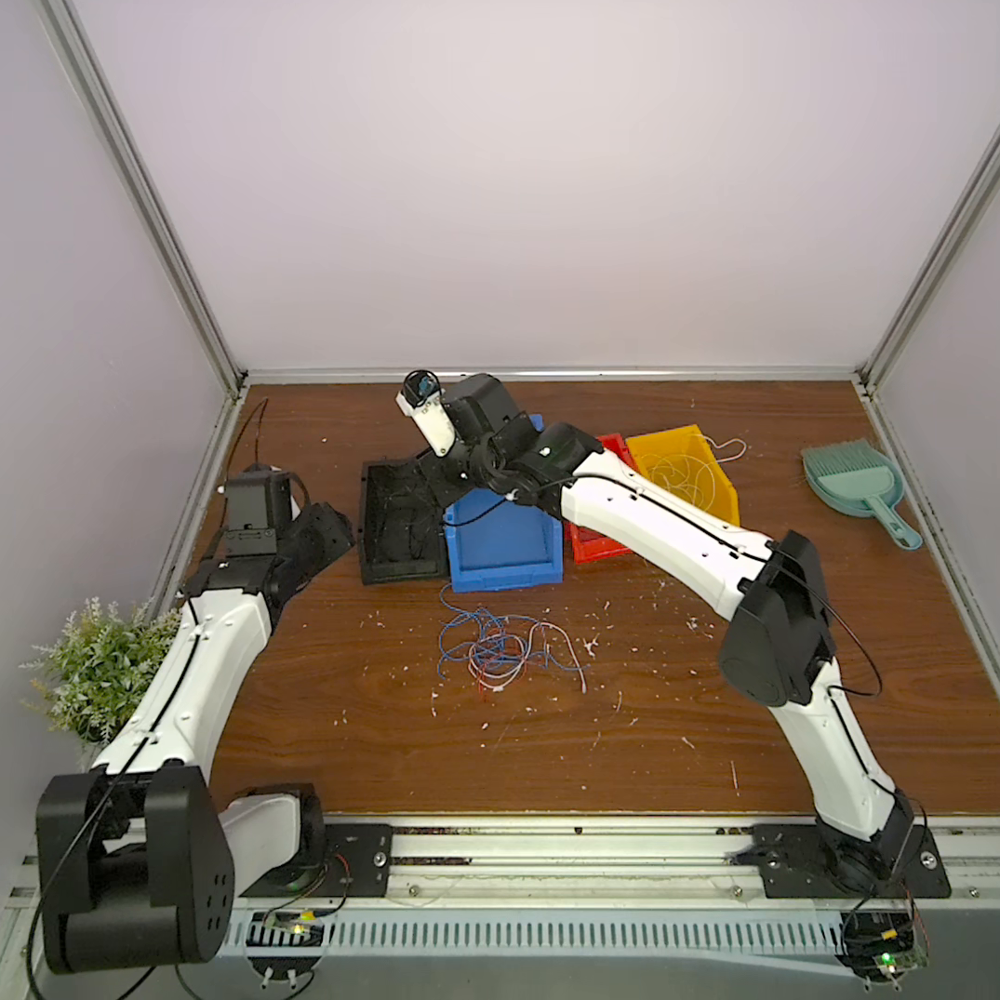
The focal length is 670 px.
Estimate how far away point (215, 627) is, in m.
0.55
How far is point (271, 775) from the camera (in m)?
0.84
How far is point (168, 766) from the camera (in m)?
0.43
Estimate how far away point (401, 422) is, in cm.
77.9
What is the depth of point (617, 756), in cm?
82.4
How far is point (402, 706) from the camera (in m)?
0.87
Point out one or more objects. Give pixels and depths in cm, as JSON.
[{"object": "tangled coloured cable bundle", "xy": [493, 649], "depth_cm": 88.6}, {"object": "black plastic bin", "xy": [403, 514], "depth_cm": 103.8}, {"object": "green dustpan", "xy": [840, 473], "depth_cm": 108.4}]
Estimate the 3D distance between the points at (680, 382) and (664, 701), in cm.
58.5
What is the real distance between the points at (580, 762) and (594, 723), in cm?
5.0
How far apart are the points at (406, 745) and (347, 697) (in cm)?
10.4
